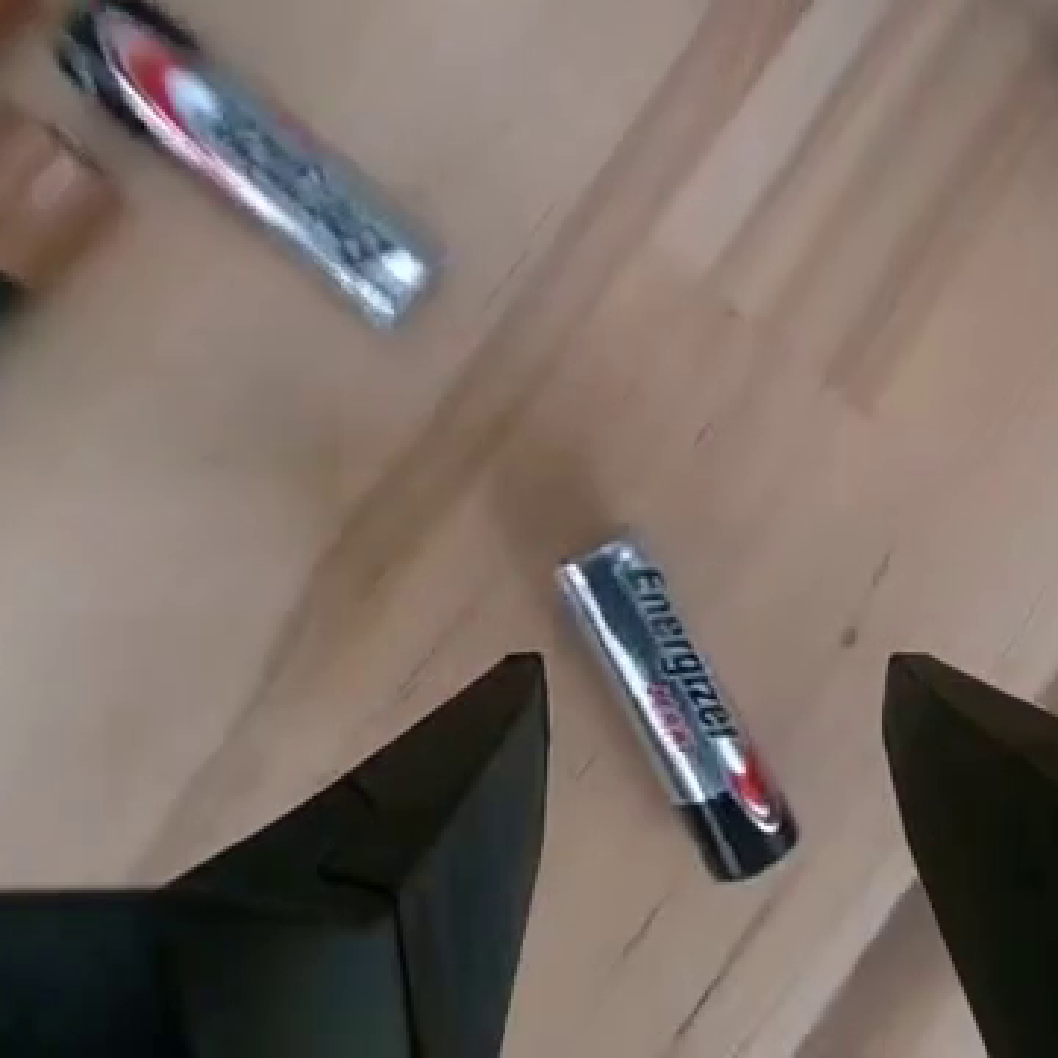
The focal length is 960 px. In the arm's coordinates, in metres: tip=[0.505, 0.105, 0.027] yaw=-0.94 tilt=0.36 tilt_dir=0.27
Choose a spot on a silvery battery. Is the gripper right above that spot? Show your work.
Silvery battery: at (683, 709)
Going straight down, the gripper lands at: (696, 660)
Gap right in the picture ≈ -0.002 m
Gap up in the picture ≈ -0.007 m
Picture right, in the arm's axes = (cos(yaw), sin(yaw)) = (cos(-0.94), sin(-0.94)) = (0.590, -0.808)
Picture up, in the arm's axes = (-sin(yaw), cos(yaw)) = (0.808, 0.590)
Move = gap right · picture right + gap up · picture up = -0.002 · (0.590, -0.808) + (-0.007) · (0.808, 0.590) = (-0.007, -0.003) m
Target = tip + move = (0.505, 0.105) + (-0.007, -0.003) = (0.498, 0.102) m
Length of the move = √((-0.007)² + (-0.003)²) = 0.008 m
Lined up (within 0.02 m)? 0.008 < 0.02, so yes
